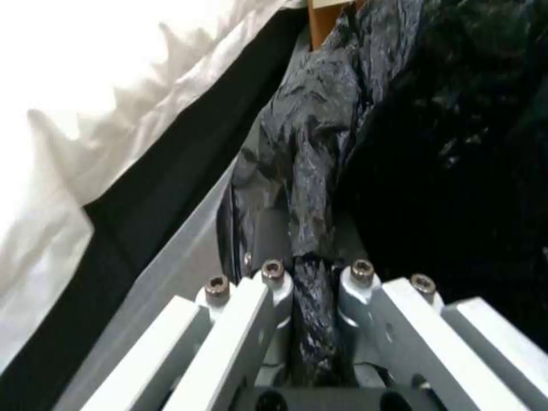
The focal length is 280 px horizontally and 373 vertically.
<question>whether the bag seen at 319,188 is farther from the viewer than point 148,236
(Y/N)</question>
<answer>N</answer>
